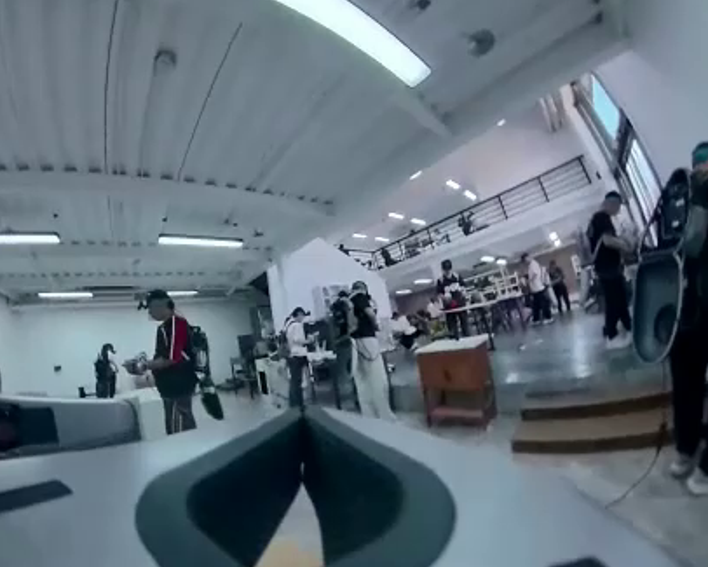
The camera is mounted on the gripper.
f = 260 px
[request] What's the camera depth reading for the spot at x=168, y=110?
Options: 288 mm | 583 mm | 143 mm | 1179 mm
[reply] 1179 mm
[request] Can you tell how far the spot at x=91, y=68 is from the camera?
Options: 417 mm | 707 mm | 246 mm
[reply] 707 mm
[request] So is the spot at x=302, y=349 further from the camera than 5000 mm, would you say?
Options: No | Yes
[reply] No
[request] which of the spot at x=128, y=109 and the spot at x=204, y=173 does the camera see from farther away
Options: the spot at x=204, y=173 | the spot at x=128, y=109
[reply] the spot at x=204, y=173
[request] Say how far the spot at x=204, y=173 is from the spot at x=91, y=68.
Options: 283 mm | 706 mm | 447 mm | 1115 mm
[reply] 1115 mm
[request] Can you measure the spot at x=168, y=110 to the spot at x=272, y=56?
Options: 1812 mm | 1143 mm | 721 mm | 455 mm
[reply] 721 mm
